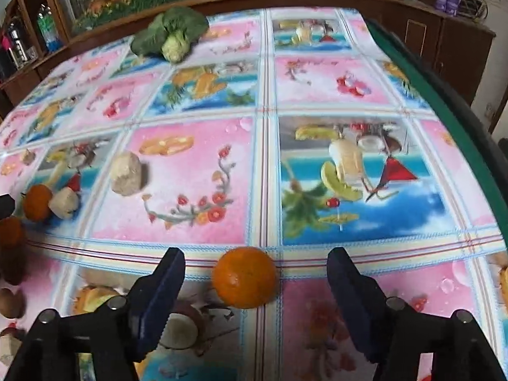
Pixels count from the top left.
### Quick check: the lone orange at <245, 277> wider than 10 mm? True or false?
true

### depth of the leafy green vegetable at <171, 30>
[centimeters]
33.2

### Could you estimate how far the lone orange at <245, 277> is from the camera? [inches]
4.4

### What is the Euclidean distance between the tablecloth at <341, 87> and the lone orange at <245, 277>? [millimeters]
231

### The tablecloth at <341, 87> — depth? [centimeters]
25.7

